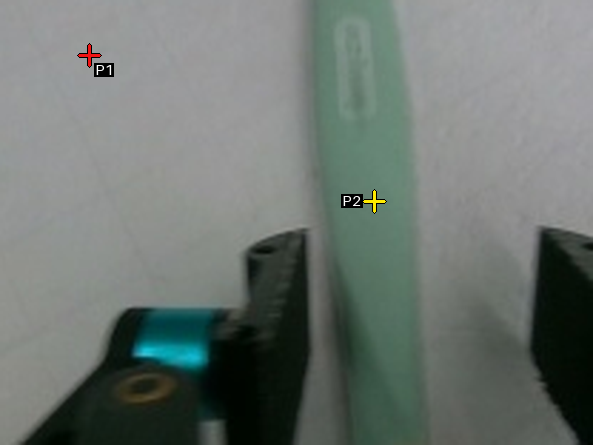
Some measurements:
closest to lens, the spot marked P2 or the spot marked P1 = the spot marked P2
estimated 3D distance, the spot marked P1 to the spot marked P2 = 3 inches
